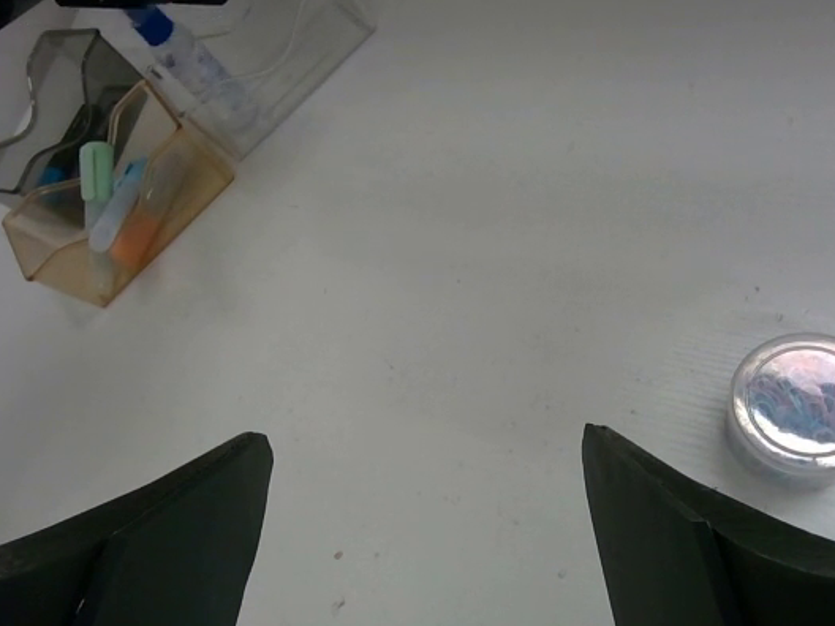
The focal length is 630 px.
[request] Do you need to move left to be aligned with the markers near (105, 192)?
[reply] Yes.
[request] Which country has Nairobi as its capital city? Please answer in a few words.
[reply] Kenya
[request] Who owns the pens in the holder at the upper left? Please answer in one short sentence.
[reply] The photo does not show who owns the pens.
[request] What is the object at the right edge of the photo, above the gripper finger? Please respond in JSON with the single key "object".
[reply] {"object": "round transparent container with a lid"}
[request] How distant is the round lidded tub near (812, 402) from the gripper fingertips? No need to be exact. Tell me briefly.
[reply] 7 in.
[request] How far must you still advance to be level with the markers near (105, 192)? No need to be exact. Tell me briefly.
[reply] Roughly 13 in ahead of the tips.
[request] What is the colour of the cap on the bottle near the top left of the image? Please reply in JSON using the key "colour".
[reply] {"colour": "blue"}
